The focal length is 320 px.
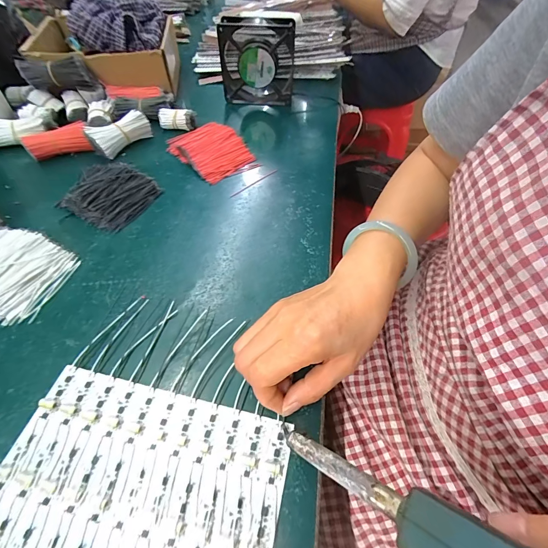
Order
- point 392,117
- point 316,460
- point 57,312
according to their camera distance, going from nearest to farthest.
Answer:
point 316,460
point 57,312
point 392,117

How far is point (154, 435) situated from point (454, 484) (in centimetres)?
23.8

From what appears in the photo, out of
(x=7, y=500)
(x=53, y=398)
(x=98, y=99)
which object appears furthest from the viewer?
(x=98, y=99)

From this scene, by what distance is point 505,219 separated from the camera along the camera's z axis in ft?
0.620

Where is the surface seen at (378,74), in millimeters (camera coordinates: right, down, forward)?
(352, -674, 1070)

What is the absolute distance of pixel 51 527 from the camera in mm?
212

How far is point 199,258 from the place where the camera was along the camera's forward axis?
13.99 inches

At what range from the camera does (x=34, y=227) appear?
0.384 metres

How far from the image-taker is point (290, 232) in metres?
0.380

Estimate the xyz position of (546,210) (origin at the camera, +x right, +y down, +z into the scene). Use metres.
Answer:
(0.146, -0.034, 0.172)

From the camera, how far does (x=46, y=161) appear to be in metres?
0.469

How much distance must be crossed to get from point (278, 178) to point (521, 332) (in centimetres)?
33.3

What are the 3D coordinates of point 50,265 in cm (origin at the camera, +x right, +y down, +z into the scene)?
(-23.5, -0.9, 34.0)

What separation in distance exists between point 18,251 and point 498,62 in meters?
0.464

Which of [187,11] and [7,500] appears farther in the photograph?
[187,11]

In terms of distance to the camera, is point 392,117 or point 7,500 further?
point 392,117

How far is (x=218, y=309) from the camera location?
0.314m

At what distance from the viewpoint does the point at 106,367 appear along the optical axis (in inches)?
10.91

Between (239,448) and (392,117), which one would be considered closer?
(239,448)

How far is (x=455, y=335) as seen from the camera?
276 mm

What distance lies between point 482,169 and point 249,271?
22.2 centimetres

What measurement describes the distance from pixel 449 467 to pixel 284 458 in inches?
5.49

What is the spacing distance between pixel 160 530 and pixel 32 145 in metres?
0.494
